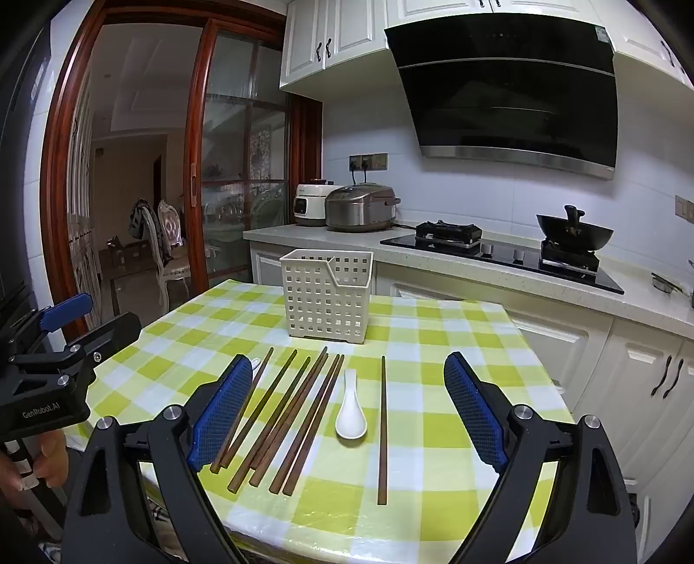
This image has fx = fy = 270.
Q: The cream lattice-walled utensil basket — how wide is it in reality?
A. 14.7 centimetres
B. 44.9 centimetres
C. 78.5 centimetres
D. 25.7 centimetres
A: A
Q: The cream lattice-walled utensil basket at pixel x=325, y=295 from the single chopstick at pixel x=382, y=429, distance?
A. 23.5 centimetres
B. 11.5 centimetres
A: A
